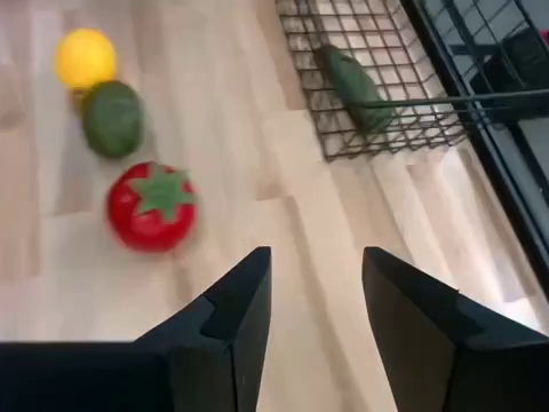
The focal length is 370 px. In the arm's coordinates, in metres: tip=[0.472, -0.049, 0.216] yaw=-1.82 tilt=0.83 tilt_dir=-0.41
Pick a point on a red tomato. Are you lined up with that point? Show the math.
Red tomato: at (151, 207)
Where the gripper would land, going straight down: (255, 344)
Gap right in the image ≈ -0.084 m
Gap up in the image ≈ 0.081 m
Image right, in the arm's axes = (cos(yaw), sin(yaw)) = (cos(-1.82), sin(-1.82)) = (-0.247, -0.969)
Image up, in the arm's axes = (-sin(yaw), cos(yaw)) = (0.969, -0.247)
Move = gap right × image right + gap up × image up = -0.084 × (-0.247, -0.969) + 0.081 × (0.969, -0.247) = (0.099, 0.061) m
Target = tip + move = (0.472, -0.049) + (0.099, 0.061) = (0.571, 0.012) m
Distance to move = √(0.099² + 0.061²) = 0.116 m
Lined up (within 0.02 m)? 0.116 ≥ 0.02, so no
